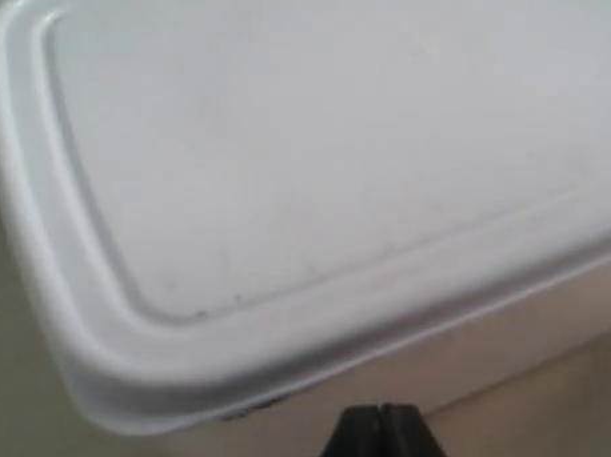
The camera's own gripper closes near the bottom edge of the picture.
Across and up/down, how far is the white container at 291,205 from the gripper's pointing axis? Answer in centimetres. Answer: 2 centimetres left; 4 centimetres up.
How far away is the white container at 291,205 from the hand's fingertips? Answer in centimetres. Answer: 5 centimetres.
